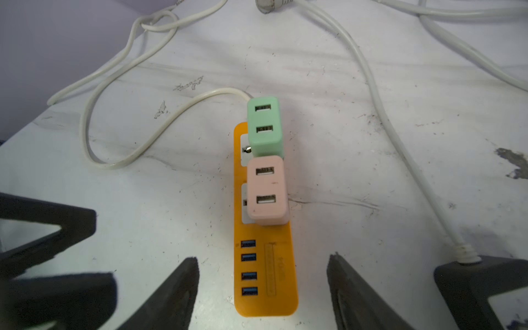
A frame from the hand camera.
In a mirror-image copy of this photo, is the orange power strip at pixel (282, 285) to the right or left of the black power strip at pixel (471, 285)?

right

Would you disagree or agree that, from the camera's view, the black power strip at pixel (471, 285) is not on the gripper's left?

agree

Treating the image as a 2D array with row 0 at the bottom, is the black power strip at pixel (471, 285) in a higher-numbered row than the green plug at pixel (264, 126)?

no

